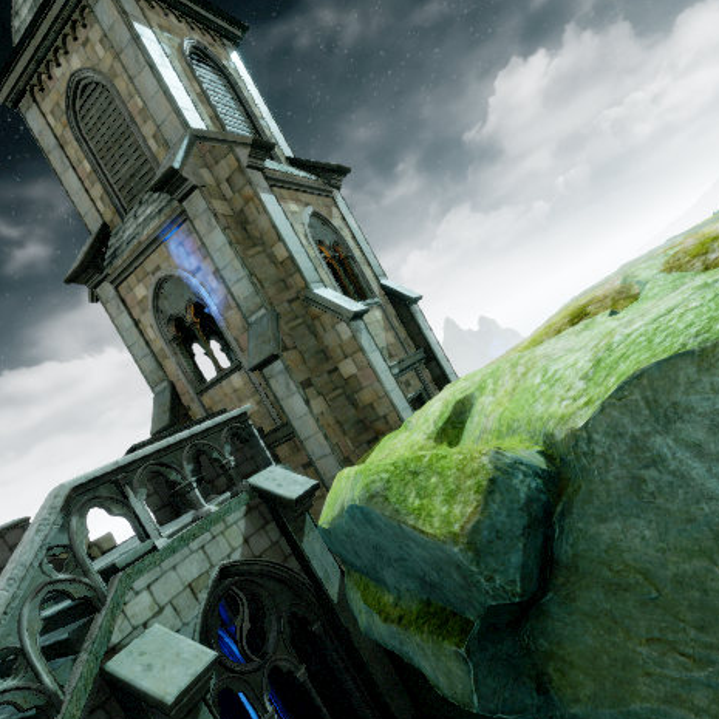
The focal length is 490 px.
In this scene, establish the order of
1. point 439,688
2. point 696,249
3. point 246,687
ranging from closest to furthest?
point 439,688 < point 696,249 < point 246,687

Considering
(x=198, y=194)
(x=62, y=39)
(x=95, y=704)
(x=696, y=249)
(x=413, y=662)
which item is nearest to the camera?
(x=413, y=662)

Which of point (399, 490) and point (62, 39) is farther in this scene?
point (62, 39)

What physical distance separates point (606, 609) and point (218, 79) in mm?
17287

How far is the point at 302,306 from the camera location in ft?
41.9

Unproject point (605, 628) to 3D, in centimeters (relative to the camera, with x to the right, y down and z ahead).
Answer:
(199, 218, 371)

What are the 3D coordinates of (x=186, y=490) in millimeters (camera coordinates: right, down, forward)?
(-2568, 1998, 7491)

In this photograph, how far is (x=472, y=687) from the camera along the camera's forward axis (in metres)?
4.08

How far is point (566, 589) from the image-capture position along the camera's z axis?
3997 mm

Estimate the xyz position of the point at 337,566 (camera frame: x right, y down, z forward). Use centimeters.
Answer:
(-37, 374, 867)

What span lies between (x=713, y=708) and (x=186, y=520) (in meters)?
7.33

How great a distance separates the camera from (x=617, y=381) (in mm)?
3666

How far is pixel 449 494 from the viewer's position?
3.99 m

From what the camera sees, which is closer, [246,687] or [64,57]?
[246,687]

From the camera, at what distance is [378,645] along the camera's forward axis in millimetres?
8477

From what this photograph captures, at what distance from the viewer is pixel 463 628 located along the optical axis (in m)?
4.25

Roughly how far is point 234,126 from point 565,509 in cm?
1478

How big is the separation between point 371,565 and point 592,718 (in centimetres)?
266

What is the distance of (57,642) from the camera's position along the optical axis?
5741mm

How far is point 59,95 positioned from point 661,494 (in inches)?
702

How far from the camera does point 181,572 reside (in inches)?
264

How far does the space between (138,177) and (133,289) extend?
3109 millimetres

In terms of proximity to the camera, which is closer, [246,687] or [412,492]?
[412,492]
